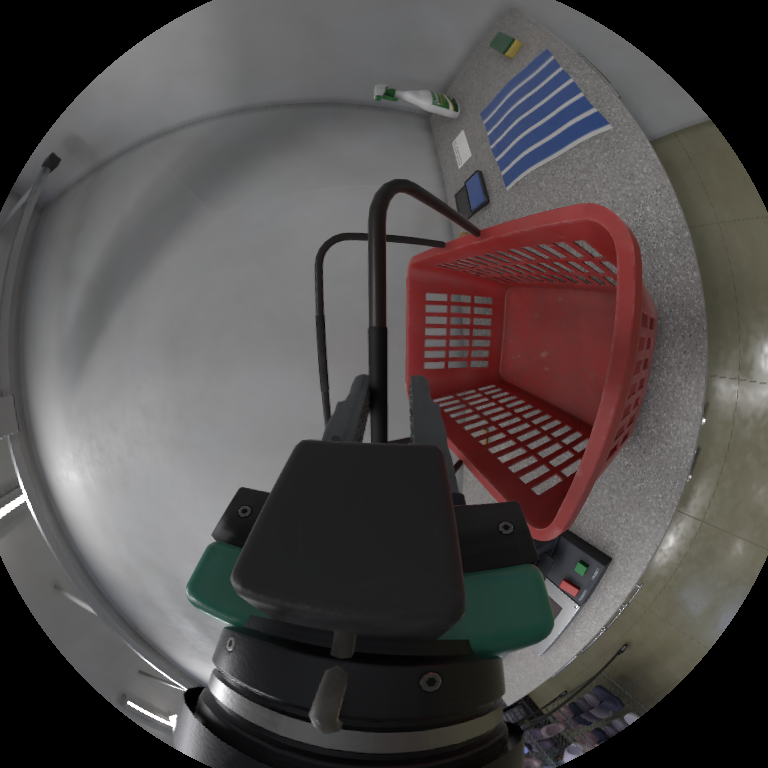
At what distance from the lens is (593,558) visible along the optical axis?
0.249 metres

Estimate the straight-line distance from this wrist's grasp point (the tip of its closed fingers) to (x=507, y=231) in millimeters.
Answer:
190

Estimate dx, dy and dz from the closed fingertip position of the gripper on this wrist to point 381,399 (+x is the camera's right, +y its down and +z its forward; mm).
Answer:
(-6, 8, -18)

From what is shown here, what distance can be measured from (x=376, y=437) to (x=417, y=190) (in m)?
0.168

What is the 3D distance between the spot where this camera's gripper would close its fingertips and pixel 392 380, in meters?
0.504

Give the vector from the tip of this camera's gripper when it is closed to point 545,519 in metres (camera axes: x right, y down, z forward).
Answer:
(0.157, 0.134, 0.024)

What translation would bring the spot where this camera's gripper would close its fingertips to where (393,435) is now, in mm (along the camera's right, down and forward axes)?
(21, 141, 522)

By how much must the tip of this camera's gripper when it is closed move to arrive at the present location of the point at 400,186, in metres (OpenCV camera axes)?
(0.005, -0.123, -0.046)

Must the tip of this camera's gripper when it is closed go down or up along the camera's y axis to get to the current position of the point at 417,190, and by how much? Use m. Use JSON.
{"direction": "up", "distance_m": 0.132}

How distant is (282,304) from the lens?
581mm

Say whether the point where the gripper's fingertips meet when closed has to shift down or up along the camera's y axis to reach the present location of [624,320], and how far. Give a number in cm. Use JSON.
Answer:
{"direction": "up", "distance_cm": 4.2}

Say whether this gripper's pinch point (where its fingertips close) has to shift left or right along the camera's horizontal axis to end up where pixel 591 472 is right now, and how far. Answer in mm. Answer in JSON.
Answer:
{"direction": "right", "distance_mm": 149}

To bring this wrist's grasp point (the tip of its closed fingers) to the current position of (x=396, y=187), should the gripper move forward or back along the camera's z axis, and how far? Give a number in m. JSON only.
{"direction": "back", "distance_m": 0.048}

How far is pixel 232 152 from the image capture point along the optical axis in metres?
0.462

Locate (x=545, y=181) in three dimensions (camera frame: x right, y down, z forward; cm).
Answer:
(30.9, -38.8, 30.4)

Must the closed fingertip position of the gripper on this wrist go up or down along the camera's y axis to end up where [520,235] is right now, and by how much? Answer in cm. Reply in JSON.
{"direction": "up", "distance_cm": 14.3}

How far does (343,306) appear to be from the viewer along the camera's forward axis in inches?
24.40

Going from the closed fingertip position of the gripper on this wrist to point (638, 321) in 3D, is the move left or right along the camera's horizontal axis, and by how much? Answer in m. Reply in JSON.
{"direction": "right", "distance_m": 0.161}
